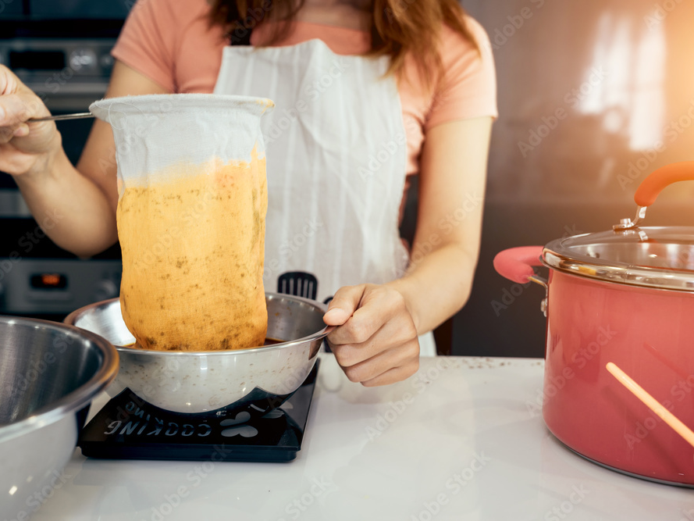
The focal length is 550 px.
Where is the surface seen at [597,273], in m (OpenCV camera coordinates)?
(0.19, 0.01, 0.42)

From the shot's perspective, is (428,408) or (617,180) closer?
(428,408)

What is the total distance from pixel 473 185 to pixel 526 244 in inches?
21.5

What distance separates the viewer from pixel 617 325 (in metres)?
0.43

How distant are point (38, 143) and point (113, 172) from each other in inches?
11.3

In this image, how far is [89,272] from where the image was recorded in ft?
4.93

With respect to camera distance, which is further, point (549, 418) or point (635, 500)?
point (549, 418)

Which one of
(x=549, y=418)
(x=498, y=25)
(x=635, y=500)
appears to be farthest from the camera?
(x=498, y=25)

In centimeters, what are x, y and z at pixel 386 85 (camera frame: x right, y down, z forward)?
(7, -31, 97)

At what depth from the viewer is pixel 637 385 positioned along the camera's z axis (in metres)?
0.42

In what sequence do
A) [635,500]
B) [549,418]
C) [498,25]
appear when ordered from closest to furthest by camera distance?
[635,500], [549,418], [498,25]

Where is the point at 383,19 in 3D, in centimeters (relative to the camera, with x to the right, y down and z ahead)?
(6, -42, 95)

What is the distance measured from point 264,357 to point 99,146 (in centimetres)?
67

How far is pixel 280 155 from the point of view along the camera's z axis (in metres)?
0.97

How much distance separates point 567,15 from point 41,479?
1.41 metres

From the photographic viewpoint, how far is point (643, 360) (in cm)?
42

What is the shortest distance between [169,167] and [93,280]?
1.18m

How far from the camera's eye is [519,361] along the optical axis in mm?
722

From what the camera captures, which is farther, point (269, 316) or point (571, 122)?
point (571, 122)

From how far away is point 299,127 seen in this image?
973 millimetres

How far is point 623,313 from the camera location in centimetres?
42

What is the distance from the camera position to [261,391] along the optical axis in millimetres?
464

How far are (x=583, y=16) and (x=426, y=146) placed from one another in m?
0.64
